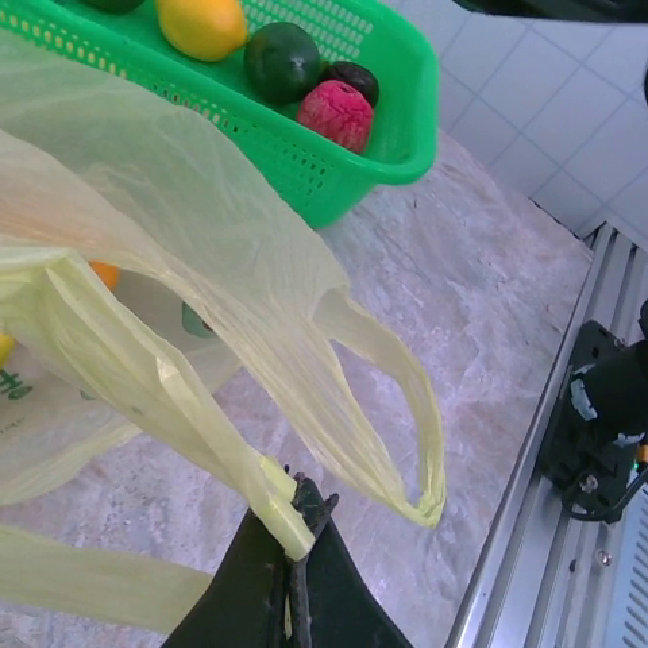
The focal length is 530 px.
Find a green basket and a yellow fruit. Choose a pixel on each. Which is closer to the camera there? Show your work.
Green basket: pixel (320, 176), depth ≈ 35.9 cm
Yellow fruit: pixel (205, 30), depth ≈ 46.2 cm
Comparison: 35.9 < 46.2
Closer: green basket
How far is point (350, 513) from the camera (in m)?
0.310
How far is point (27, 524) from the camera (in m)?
0.246
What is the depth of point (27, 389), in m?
0.268
